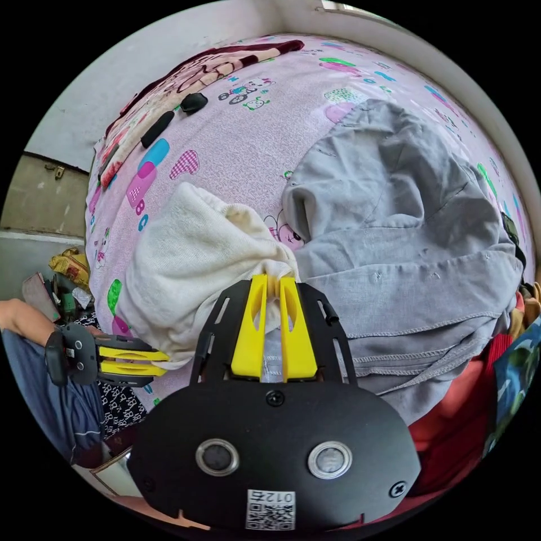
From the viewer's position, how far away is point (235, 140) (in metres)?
0.29

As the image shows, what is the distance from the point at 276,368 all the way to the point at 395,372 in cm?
19.0

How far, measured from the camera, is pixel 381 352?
0.17m

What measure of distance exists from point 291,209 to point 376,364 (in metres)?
0.27

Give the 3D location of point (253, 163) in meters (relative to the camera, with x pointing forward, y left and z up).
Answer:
(0.282, 0.039, 0.235)

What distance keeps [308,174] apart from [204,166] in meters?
0.24

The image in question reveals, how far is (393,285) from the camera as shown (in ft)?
0.69

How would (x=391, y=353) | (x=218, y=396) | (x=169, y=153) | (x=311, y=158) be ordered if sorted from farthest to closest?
(x=169, y=153), (x=311, y=158), (x=391, y=353), (x=218, y=396)

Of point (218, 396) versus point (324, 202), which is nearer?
point (218, 396)

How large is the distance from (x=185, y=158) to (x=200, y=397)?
1.639 ft

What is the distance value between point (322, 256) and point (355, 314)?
0.343 feet

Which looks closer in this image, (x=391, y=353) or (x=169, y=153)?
(x=391, y=353)

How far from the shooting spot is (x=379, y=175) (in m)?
0.23

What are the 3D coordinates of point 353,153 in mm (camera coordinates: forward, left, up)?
(237, -164, 246)

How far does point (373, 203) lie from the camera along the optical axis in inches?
8.83

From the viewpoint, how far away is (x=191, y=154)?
0.32 m

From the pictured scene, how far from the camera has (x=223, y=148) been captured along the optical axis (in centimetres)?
29.6

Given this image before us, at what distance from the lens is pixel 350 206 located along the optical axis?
22.4 centimetres

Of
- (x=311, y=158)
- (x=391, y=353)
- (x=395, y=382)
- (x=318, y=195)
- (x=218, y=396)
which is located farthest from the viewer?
(x=311, y=158)

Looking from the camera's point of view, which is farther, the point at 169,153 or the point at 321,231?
the point at 169,153

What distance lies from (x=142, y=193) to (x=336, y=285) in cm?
57.5

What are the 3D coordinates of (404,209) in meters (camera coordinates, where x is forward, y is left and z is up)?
(0.206, -0.235, 0.116)

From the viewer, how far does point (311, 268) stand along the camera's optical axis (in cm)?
23.6
